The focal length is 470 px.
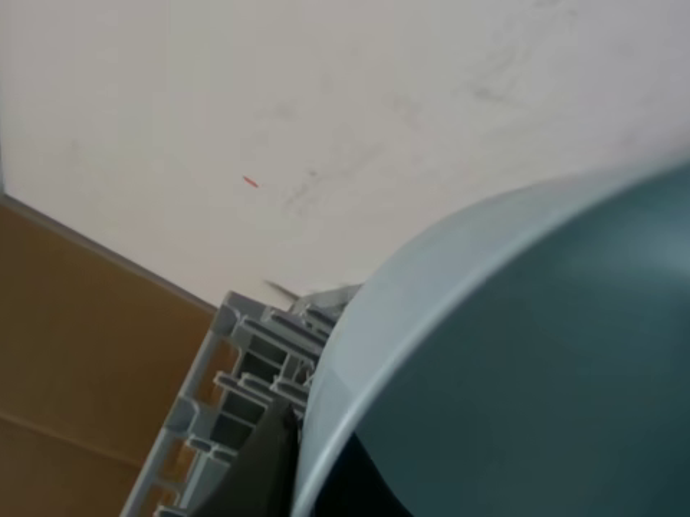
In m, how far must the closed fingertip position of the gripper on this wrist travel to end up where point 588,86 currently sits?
0.166

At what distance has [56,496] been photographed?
50.3cm

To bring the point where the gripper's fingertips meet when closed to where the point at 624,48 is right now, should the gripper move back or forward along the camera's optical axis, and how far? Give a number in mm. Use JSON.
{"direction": "forward", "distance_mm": 72}

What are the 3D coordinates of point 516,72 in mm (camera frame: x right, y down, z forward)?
(66, -73, 188)

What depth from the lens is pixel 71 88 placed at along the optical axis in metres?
0.308

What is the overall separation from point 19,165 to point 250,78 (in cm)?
35.4

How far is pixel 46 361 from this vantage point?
0.517 meters

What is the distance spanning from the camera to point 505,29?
0.573 ft

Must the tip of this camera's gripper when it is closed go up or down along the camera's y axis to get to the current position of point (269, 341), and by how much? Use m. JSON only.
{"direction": "down", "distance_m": 0.047}

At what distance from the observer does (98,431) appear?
1.763 feet

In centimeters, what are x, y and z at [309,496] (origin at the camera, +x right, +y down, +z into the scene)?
(-0.5, 3.2, 6.2)

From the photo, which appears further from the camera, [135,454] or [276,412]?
[135,454]

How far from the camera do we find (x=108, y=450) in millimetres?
540

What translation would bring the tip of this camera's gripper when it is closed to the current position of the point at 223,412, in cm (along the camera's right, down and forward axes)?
(-10.5, 11.1, 33.3)

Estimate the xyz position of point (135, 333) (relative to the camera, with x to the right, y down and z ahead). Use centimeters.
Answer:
(-27.1, 9.8, 58.1)

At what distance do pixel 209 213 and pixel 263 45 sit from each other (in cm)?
20.2

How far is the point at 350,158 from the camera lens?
26.9 cm

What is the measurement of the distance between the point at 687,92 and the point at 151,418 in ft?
1.989

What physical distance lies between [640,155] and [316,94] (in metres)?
0.145

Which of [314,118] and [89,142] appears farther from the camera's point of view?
[89,142]

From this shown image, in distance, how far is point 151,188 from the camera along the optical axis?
0.393 m

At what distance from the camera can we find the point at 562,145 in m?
0.211

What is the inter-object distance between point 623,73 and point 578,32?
2.3cm

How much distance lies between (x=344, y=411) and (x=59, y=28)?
0.304 m

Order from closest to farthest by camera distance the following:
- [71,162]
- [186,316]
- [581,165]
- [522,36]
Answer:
[522,36]
[581,165]
[71,162]
[186,316]

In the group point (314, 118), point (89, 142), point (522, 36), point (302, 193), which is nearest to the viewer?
point (522, 36)

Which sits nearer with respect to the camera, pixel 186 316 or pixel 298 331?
pixel 298 331
